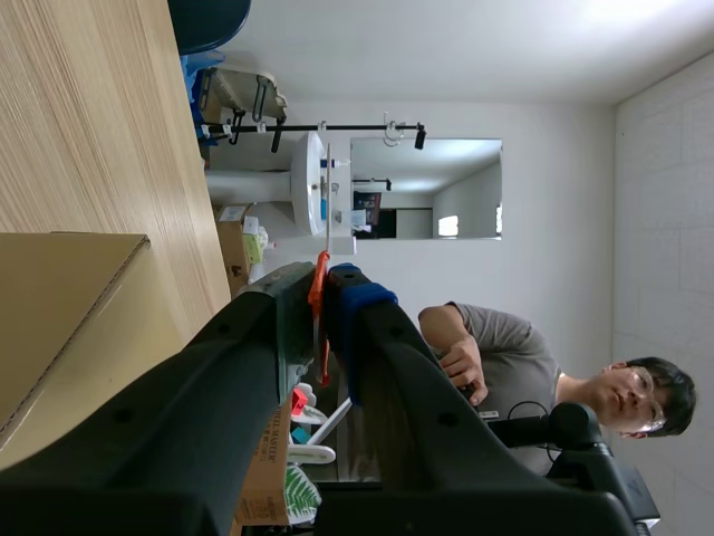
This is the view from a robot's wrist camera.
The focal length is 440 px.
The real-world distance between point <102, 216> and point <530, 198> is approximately 265 centimetres.
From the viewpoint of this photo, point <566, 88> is 238 centimetres away.
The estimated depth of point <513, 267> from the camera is 269 centimetres.
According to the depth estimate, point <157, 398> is 7 centimetres from the camera.
